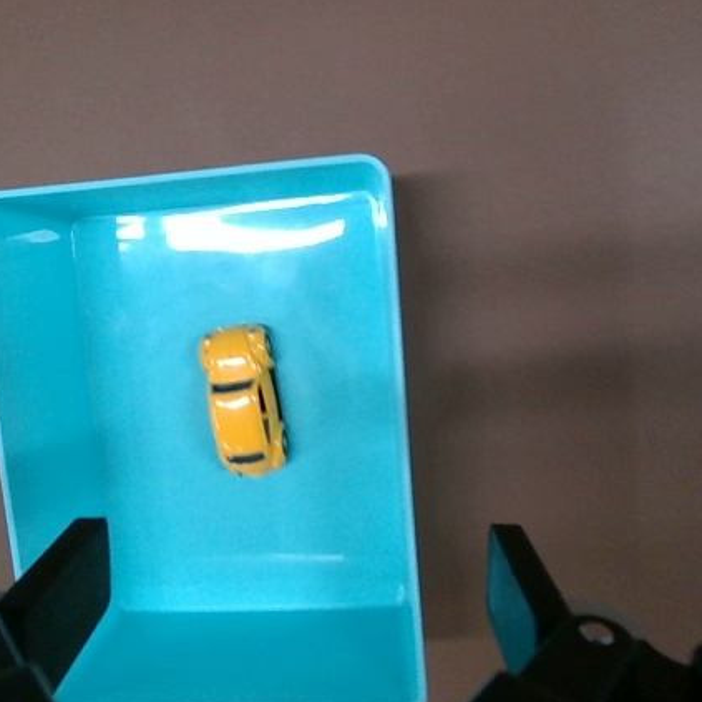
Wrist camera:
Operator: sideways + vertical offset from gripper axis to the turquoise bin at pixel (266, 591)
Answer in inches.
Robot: The in-plane displacement from the gripper axis to the turquoise bin at pixel (266, 591) amounts to 1.8 inches to the left and 6.6 inches down.
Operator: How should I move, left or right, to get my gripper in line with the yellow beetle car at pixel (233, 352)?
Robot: Easy: left.
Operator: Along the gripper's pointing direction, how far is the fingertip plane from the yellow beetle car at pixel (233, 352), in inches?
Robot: Still 10.4 inches.
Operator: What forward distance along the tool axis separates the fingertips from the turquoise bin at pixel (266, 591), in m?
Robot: Around 0.297 meters forward.
